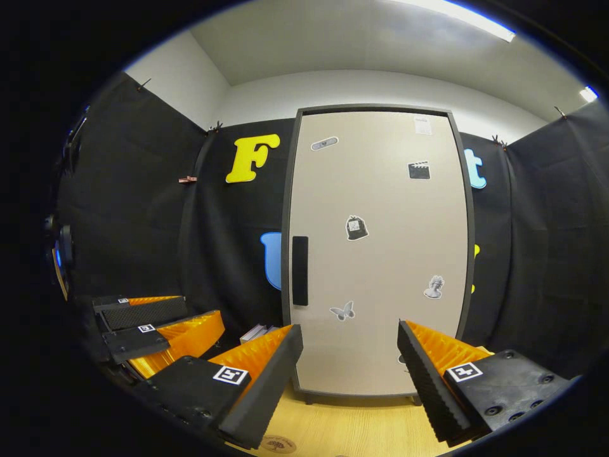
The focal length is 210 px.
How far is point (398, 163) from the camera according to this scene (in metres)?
0.353

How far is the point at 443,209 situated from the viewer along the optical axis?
12.26 inches

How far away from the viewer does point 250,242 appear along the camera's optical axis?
3.008 ft

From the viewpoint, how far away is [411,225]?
0.333 m

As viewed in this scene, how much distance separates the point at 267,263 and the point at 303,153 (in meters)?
0.595

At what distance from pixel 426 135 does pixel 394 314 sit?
42.8 cm

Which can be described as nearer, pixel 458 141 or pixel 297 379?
pixel 458 141

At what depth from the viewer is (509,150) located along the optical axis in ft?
2.219

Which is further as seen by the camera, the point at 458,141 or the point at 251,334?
the point at 251,334

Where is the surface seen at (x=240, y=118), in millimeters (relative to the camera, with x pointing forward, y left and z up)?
(1112, 459, 804)

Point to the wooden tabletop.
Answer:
[357, 428]

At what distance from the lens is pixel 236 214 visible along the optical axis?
954 millimetres

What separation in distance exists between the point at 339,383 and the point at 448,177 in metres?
0.586

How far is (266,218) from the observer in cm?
91.9

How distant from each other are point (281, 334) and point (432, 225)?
328 mm

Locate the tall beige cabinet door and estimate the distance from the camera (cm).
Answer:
(376,254), 35.1 cm

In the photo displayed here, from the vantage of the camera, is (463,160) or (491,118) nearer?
(463,160)

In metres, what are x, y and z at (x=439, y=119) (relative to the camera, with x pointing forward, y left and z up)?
(0.326, -0.290, 0.293)

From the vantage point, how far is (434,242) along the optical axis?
313 millimetres
